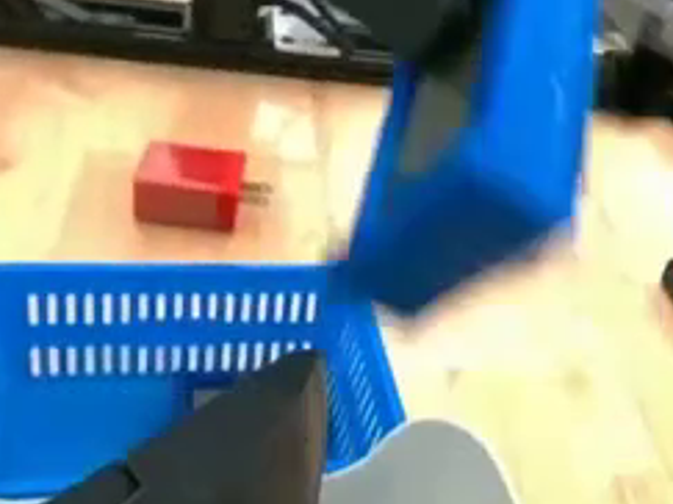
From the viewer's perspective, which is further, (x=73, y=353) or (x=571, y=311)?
(x=571, y=311)

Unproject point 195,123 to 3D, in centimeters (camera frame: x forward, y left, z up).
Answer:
(57.9, 8.7, 8.2)

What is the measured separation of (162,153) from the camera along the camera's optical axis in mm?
496

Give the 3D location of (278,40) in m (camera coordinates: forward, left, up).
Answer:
(0.658, 0.040, 0.155)

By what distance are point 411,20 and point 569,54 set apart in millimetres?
28

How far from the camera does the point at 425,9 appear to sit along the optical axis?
0.127 m

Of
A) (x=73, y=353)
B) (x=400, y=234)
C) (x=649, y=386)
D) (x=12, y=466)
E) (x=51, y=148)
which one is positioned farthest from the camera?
(x=51, y=148)

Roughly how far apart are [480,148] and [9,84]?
54.5cm

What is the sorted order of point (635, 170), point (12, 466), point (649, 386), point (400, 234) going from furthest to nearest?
point (635, 170) → point (649, 386) → point (12, 466) → point (400, 234)

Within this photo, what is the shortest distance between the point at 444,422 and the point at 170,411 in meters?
0.139

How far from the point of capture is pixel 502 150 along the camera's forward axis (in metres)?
0.097

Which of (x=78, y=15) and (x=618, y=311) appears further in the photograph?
(x=78, y=15)

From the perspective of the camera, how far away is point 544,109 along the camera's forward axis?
0.338 feet

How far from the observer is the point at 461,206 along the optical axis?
3.94 inches

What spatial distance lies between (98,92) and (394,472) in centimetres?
38.5

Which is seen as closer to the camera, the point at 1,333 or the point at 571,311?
the point at 1,333

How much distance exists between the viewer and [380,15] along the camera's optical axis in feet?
0.448

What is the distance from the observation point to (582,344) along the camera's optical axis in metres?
0.451

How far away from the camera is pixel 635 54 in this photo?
0.762ft

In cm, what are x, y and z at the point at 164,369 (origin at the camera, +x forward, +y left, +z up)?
(38.8, 7.1, -4.9)

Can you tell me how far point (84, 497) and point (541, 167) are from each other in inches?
2.25

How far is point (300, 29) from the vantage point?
66.9 centimetres

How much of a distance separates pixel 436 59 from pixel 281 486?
0.067 metres
